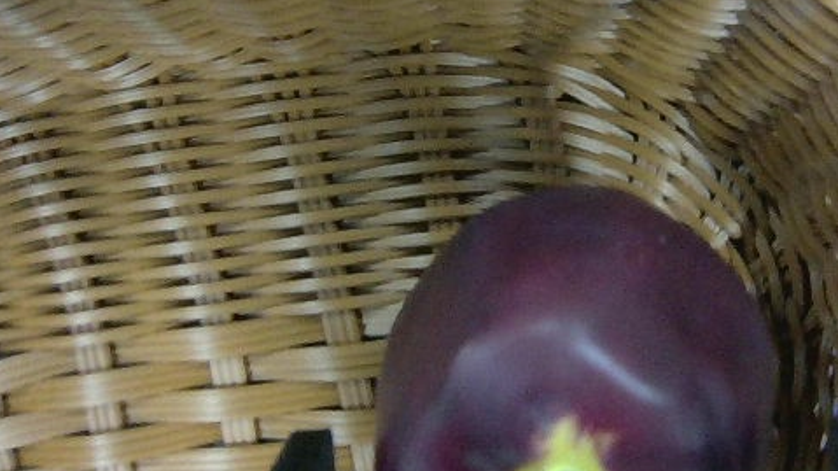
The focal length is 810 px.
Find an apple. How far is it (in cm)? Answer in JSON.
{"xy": [578, 379], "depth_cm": 14.0}
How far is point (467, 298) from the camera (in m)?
0.151
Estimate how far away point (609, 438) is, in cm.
13.9
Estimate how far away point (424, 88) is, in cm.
20.7
